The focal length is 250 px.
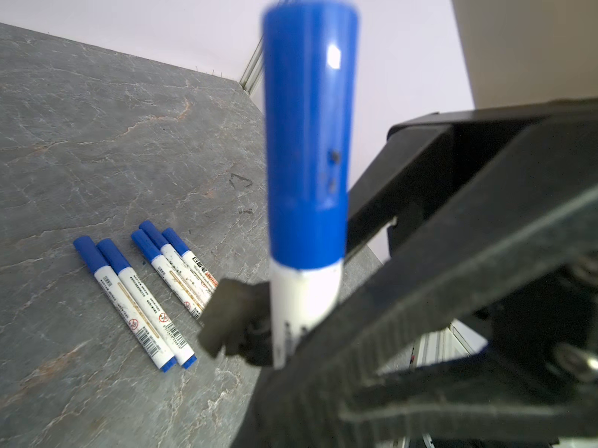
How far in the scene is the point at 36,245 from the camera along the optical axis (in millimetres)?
212

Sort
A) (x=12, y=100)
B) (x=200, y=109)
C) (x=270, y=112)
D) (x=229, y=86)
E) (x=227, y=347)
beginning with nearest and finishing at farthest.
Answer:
(x=270, y=112), (x=227, y=347), (x=12, y=100), (x=200, y=109), (x=229, y=86)

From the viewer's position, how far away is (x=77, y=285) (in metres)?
0.215

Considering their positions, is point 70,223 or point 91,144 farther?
point 91,144

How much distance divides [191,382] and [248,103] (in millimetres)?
576

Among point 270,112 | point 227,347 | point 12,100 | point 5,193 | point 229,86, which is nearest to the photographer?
point 270,112

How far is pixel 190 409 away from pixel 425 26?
67.6 centimetres

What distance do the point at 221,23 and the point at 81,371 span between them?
623 millimetres

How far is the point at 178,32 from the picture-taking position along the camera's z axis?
1.609 ft

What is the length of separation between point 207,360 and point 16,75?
37.6cm

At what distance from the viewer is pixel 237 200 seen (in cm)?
39.9

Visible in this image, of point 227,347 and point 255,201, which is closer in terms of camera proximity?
point 227,347

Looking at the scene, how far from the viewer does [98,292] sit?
22.1 cm

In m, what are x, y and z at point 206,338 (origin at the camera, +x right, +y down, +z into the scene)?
(-0.023, 0.026, 0.062)

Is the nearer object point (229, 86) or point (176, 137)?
point (176, 137)

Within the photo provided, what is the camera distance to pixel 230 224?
0.363m

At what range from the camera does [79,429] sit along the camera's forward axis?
0.564 ft

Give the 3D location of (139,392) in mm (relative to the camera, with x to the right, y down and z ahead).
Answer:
(-128, 126, 201)

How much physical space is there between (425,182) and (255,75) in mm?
742

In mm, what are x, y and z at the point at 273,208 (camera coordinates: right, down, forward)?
(-5, -3, 46)

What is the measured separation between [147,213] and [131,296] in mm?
103

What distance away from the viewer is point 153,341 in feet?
0.703

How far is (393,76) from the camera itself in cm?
54.2
